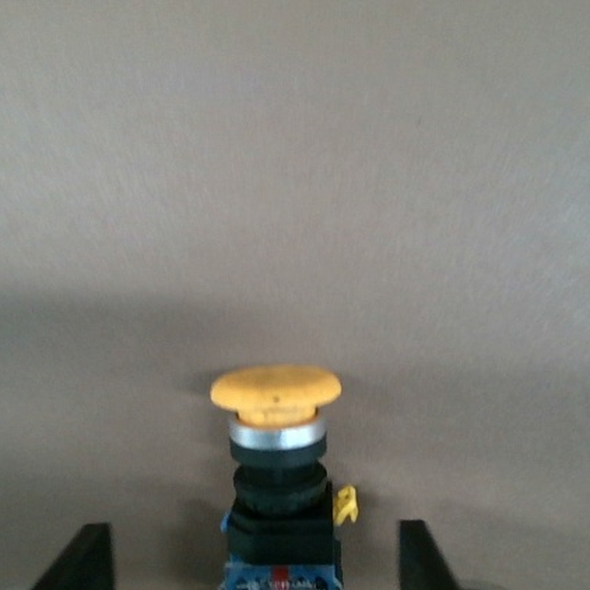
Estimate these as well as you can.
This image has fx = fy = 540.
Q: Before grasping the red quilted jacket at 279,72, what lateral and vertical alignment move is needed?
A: not in view
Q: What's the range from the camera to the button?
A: 155 mm
